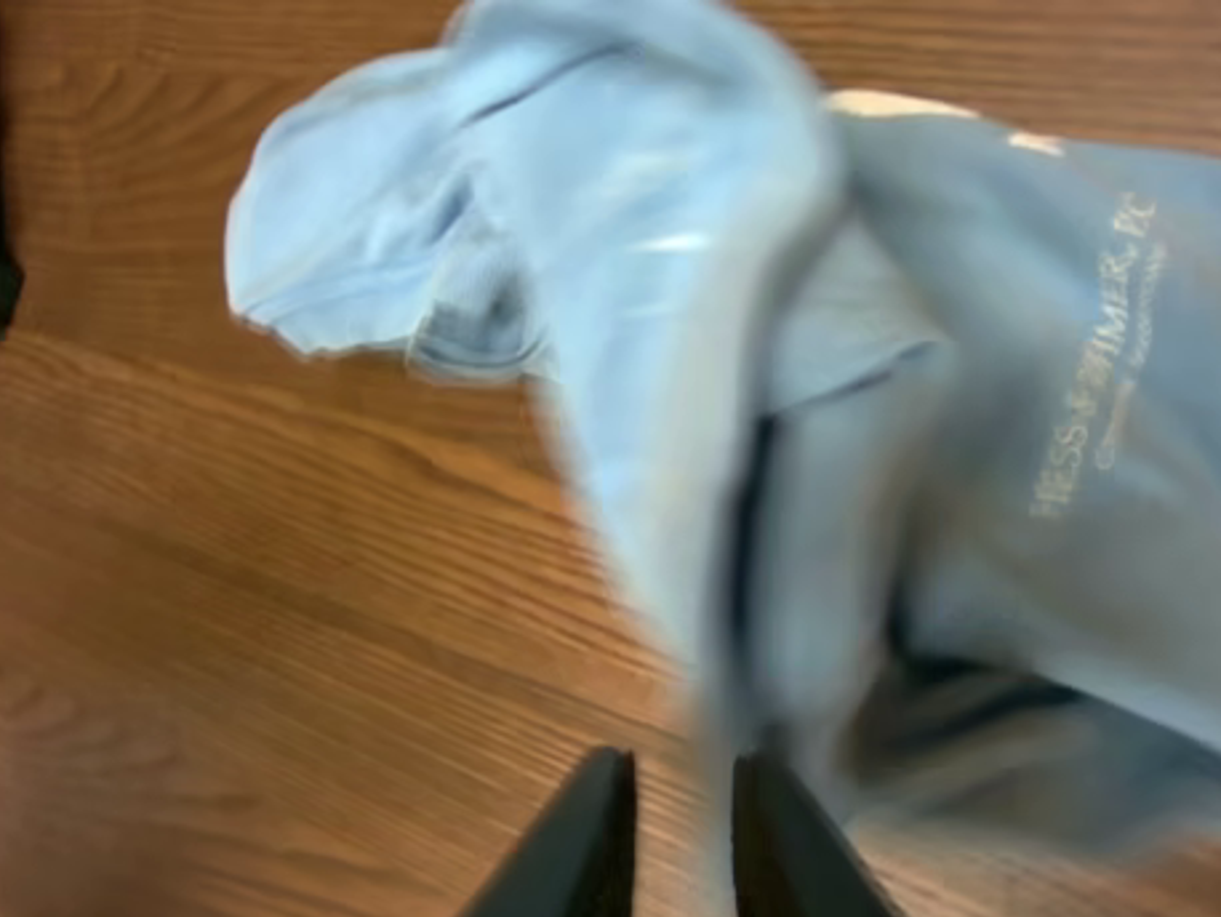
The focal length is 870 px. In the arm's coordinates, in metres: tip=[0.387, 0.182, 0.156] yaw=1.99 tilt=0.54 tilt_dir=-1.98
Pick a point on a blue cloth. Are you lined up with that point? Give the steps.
Blue cloth: at (1046, 422)
Spot straight below the gripper: (878, 596)
Error right in the image ≈ 0.037 m
Error up in the image ≈ 0.044 m
Image right, in the arm's axes = (cos(yaw), sin(yaw)) = (cos(1.99), sin(1.99)) = (-0.407, 0.913)
Image up, in the arm's axes = (-sin(yaw), cos(yaw)) = (-0.913, -0.407)
Move = error right × image right + error up × image up = 0.037 × (-0.407, 0.913) + 0.044 × (-0.913, -0.407) = (-0.055, 0.016) m
New position = tip + move = (0.387, 0.182) + (-0.055, 0.016) = (0.332, 0.198) m
Distance to move = √((-0.055)² + 0.016²) = 0.057 m
Lined up (within 0.02 m)? 0.057 ≥ 0.02, so no
